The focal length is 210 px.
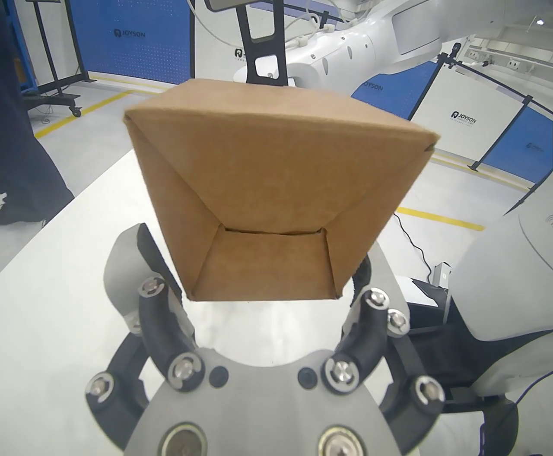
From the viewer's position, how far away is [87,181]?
1306mm

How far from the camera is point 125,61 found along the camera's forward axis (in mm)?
2465

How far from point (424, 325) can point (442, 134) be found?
3442mm

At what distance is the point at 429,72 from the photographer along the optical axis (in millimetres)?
2330

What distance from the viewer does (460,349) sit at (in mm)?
541

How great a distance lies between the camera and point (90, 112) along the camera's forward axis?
6.566 feet

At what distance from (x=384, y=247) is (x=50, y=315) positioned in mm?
1636

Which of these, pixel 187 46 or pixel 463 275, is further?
pixel 187 46

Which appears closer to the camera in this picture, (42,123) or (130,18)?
(42,123)

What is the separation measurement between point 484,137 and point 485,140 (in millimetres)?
57

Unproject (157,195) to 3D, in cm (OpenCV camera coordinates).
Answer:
(-3.7, -1.3, 7.1)

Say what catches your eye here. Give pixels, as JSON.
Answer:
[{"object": "carton", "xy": [277, 181]}]

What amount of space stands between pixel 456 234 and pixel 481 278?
6.125ft

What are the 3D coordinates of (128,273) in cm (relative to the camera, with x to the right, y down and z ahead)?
(-5.6, 1.7, 8.4)

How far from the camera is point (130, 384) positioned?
2.73 inches

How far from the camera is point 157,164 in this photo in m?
0.06

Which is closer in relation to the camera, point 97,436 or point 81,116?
point 97,436

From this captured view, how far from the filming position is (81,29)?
219.8 centimetres
